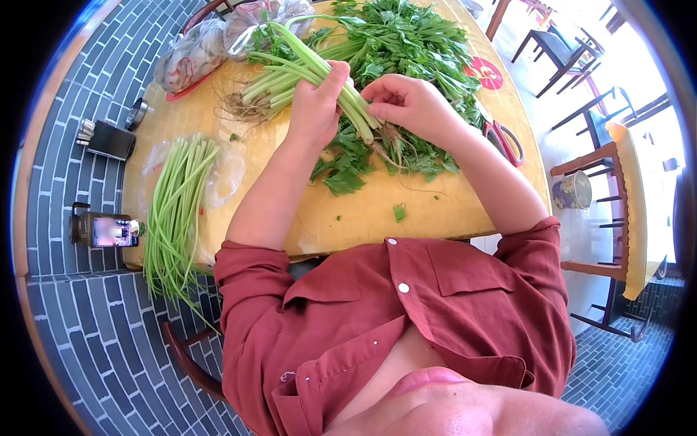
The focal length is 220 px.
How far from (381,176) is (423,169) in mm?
70

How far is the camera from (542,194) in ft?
1.04

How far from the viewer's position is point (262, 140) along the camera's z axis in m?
0.38

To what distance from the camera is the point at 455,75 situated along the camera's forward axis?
299 mm

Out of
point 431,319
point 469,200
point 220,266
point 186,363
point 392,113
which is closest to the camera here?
point 431,319

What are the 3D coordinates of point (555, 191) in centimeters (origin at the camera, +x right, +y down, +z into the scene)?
(120.7, -18.1, 88.2)

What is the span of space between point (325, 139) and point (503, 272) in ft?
0.94

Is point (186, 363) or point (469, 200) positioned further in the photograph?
point (186, 363)

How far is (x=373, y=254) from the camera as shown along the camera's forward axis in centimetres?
28.8

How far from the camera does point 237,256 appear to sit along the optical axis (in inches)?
10.67

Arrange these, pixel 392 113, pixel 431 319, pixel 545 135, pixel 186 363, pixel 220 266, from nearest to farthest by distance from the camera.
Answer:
pixel 431 319 < pixel 392 113 < pixel 220 266 < pixel 186 363 < pixel 545 135

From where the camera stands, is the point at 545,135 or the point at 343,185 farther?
the point at 545,135

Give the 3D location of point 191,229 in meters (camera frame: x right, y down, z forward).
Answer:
(-0.322, 0.015, 0.368)

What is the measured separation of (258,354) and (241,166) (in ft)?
1.06

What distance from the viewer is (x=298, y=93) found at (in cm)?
23.5

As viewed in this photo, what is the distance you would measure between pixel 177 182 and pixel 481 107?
623mm

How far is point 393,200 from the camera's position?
35.0cm

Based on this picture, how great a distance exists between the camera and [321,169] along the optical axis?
355mm

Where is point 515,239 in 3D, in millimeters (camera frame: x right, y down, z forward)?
(236, 24, 256)

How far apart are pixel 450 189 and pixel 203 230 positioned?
47.3cm

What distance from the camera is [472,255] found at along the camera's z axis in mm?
263

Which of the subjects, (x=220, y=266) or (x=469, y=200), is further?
(x=469, y=200)

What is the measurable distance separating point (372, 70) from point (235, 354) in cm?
41.0
